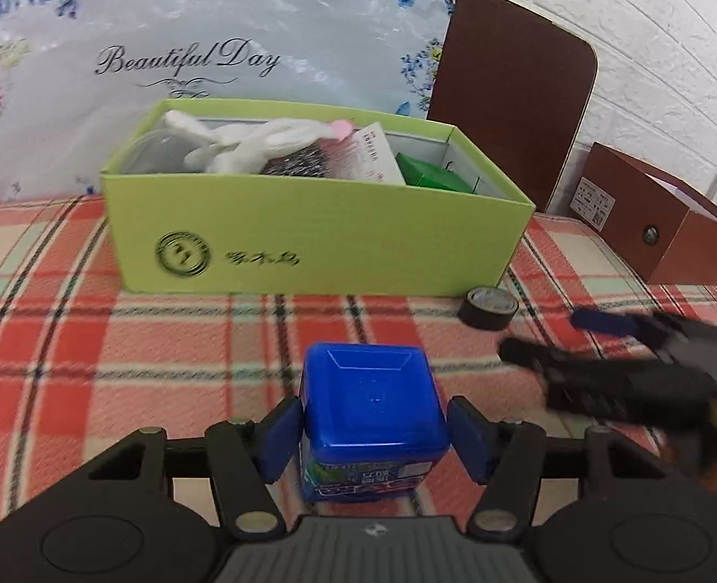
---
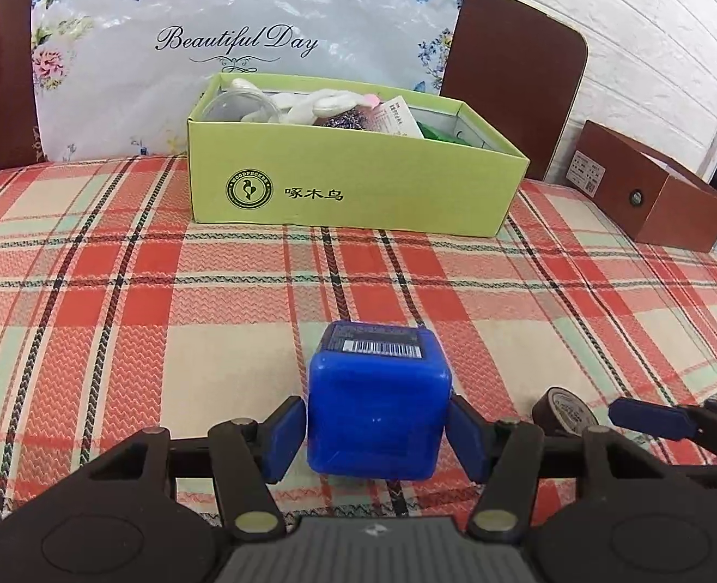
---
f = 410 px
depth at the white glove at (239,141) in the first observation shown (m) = 0.249
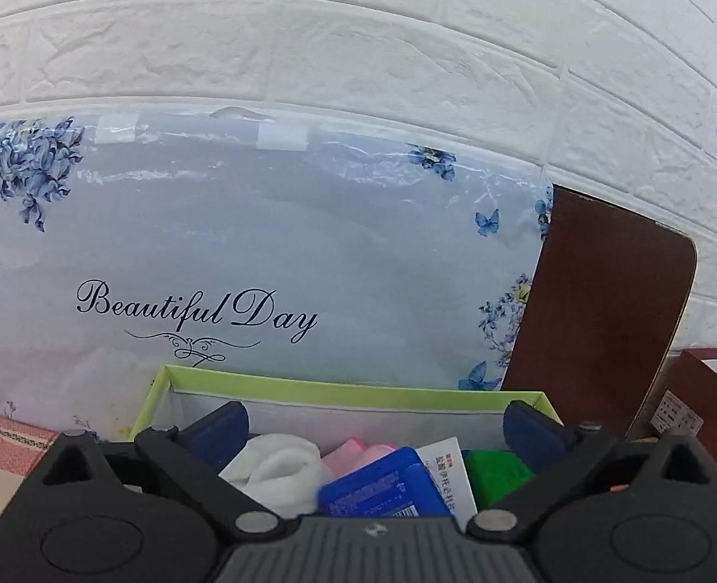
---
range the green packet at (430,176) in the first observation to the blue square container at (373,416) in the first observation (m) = 0.225
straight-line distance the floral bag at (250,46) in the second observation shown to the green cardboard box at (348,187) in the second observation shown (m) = 0.211
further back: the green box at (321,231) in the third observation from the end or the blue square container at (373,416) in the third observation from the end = green box
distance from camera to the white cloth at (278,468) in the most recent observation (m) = 0.197
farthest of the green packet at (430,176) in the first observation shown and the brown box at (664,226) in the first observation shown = brown box
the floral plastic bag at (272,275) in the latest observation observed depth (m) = 0.249
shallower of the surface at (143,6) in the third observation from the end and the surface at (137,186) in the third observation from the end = surface at (137,186) in the third observation from the end
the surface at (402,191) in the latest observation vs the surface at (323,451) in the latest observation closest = surface at (402,191) in the latest observation
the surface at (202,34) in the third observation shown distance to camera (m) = 0.206
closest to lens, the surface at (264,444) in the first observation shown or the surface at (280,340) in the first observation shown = surface at (264,444) in the first observation shown
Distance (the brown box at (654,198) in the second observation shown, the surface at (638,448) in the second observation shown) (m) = 0.489
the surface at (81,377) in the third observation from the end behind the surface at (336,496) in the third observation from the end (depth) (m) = 0.038
